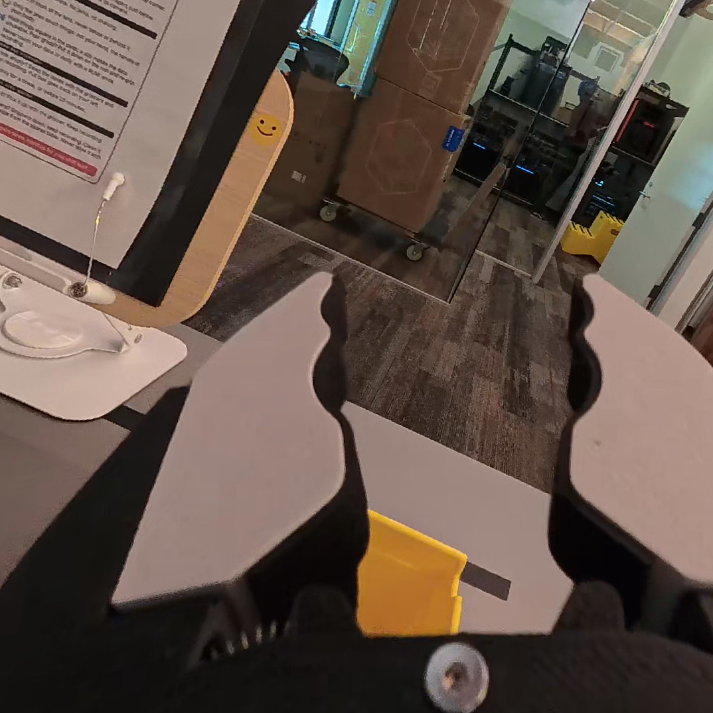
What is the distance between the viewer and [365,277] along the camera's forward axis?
2.889 m

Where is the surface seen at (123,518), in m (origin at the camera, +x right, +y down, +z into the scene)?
(-0.028, 0.020, 0.079)

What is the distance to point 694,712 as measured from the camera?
4.6 centimetres

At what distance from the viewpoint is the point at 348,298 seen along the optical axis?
8.572 ft

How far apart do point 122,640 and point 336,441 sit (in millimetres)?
33

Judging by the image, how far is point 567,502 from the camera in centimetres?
7.0

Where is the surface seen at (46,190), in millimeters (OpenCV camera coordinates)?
(-227, -131, 459)

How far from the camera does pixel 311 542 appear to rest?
0.073m

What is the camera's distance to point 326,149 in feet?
10.773

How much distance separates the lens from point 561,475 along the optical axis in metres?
0.073

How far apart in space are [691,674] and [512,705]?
0.68 inches

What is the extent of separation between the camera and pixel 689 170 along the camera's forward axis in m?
3.685

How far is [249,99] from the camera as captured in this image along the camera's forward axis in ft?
1.385

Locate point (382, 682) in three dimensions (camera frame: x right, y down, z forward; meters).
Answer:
(0.004, 0.030, 0.054)
